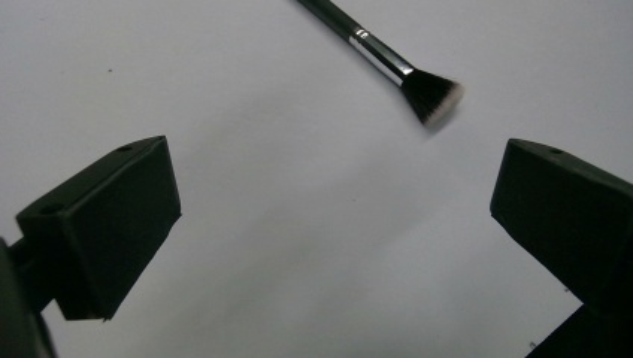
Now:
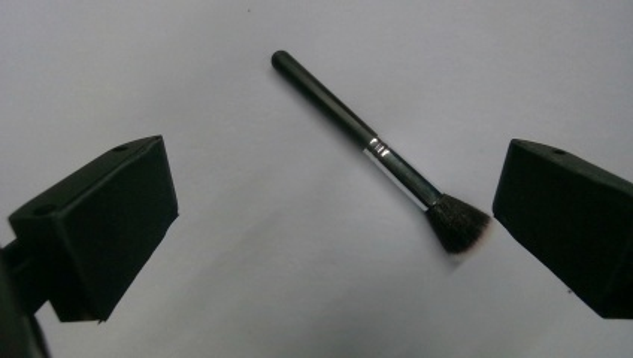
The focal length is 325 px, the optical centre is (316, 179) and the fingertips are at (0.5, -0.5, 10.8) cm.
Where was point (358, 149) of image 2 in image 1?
[343, 40]
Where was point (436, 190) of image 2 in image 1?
[410, 64]
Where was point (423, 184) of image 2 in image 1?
[396, 58]
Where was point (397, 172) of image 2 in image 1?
[376, 52]
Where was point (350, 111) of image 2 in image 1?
[337, 7]
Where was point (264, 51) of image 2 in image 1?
out of view
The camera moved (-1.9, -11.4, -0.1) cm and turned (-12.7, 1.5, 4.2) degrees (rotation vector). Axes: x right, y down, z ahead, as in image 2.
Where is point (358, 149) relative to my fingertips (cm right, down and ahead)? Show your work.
Match in image 1: (343, 40)
Lens distortion: small
With the camera's turn undone = (343, 40) rotated by (12.7, -1.5, -4.2) degrees = (323, -57)
Shift in y = -57 - 149 = -206 px
Pixels from centre = -57 - 179 = -236 px
Depth = (focal length * move down - pixels from centre * move ahead) / shift = (325 * (-11.4) - (-236) * (-0.1)) / (-206) = (-3705 - 23.6) / (-206) = -3728.6 / (-206) = 18.1 cm
Right of the camera = (x - centre x) * depth / focal length = (358 - 316) * 18.1 / 325 = 2.3 cm
Down from the camera = (y - centre y) * depth / focal length = (149 - 179) * 18.1 / 325 = -1.7 cm
From the fingertips = (right, down, depth) - fingertips = (2.3, -1.7, 18.1) - (0.5, -0.5, 10.8) = (1.8, -1.2, 7.3) cm
Between the fingers? no
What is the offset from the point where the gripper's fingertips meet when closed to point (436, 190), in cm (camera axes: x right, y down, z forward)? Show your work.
Match in image 1: (410, 64)
Lens distortion: small
With the camera's turn undone = (410, 64) rotated by (12.7, -1.5, -4.2) degrees = (399, -32)
Shift in y = -32 - 190 = -222 px
Pixels from centre = -32 - 179 = -211 px
Depth = (focal length * move down - pixels from centre * move ahead) / shift = (325 * (-11.4) - (-211) * (-0.1)) / (-222) = (-3705 - 21.1) / (-222) = -3726.1 / (-222) = 16.8 cm
Right of the camera = (x - centre x) * depth / focal length = (436 - 316) * 16.8 / 325 = 6.2 cm
Down from the camera = (y - centre y) * depth / focal length = (190 - 179) * 16.8 / 325 = 0.6 cm
From the fingertips = (right, down, depth) - fingertips = (6.2, 0.6, 16.8) - (0.5, -0.5, 10.8) = (5.7, 1.1, 6.0) cm
Between the fingers? no
